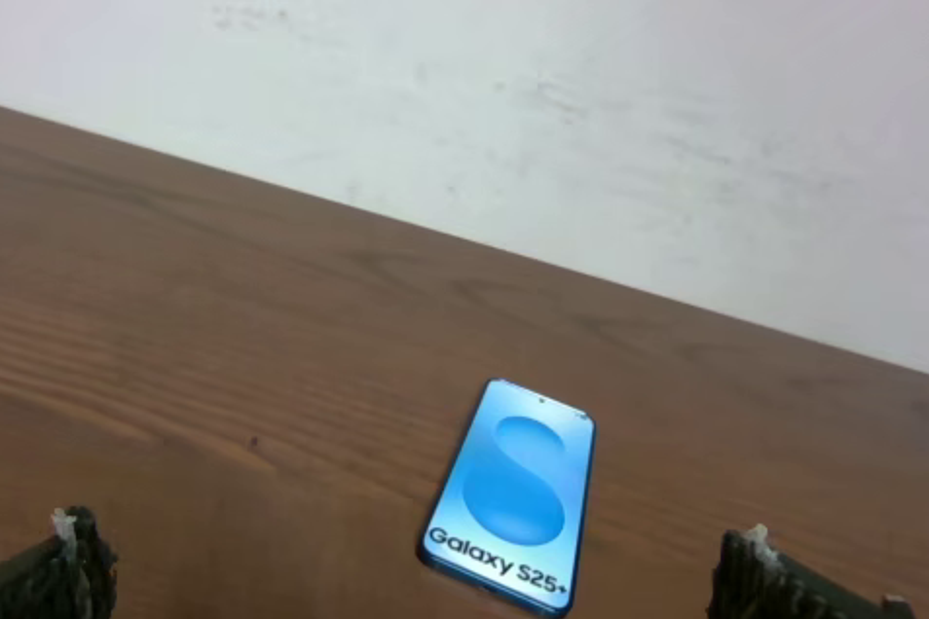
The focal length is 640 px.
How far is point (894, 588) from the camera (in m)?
0.367
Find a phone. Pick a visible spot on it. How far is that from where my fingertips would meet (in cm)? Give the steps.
Where the fingertips would meet: pixel (412, 574), depth ≈ 9.5 cm
Phone: pixel (501, 536), depth ≈ 30.6 cm
Ahead = object depth − fingertip depth = 30.6 − 9.5 = 21.1 cm
Right of the fingertips ≈ 4.1 cm
Down from the fingertips ≈ 5.6 cm
Distance = √(ahead² + right² + down²) = √(21.1² + 4.1² + 5.6²) = 22.2 cm
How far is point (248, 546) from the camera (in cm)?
27.4
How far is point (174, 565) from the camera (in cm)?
25.7
